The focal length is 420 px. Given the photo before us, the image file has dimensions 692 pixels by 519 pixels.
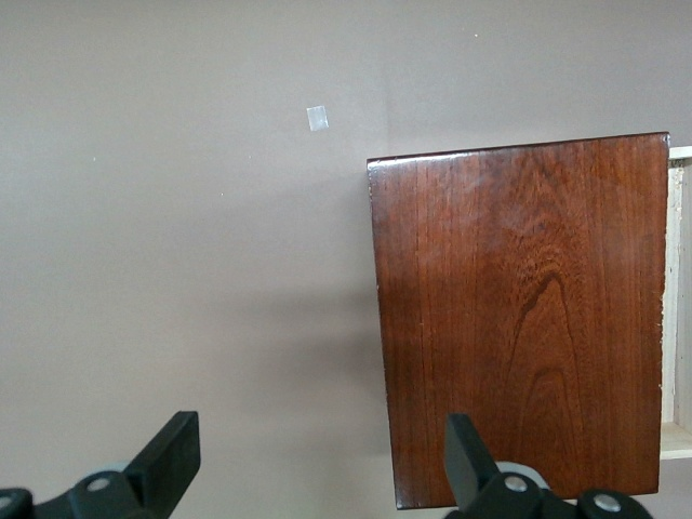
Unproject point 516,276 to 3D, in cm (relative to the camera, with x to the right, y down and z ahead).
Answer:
(14.9, 1.1, 37.2)

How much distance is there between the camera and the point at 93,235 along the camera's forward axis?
59.2 cm

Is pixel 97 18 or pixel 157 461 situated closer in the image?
pixel 157 461

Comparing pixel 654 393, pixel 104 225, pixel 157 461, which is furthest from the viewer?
pixel 104 225

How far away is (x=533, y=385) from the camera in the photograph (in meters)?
0.389

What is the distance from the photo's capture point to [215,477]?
25.52 inches

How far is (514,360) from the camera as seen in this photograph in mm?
385

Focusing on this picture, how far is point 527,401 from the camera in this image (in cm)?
39.2

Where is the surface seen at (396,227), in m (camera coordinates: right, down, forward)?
(0.041, -0.032, 0.369)

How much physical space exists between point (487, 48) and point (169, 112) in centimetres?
42.8

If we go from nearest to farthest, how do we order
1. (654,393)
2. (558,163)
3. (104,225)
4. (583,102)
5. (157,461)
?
(157,461) < (558,163) < (654,393) < (583,102) < (104,225)

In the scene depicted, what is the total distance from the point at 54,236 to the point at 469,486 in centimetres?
66.8

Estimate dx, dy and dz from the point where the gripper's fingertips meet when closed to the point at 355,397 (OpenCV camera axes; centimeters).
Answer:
(1.9, 13.5, 45.5)

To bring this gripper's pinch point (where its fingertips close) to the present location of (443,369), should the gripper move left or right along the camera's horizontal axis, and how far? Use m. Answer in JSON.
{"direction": "right", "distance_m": 0.098}

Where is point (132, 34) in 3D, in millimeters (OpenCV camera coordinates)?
(-285, -303, 546)

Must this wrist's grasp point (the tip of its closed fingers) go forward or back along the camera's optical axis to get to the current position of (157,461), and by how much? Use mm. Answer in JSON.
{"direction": "back", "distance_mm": 45}

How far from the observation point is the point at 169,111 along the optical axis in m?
0.561

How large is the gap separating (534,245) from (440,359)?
13.2cm

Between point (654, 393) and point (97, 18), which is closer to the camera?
point (654, 393)

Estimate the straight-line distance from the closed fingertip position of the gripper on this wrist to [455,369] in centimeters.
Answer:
25.2

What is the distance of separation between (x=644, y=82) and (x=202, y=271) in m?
0.643

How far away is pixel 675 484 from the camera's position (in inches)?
24.74

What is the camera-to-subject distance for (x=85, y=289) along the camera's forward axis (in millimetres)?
606

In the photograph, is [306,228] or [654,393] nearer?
[654,393]

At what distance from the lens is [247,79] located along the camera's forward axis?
1.809 ft

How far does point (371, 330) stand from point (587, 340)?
291 mm

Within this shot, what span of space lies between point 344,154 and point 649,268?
368 millimetres
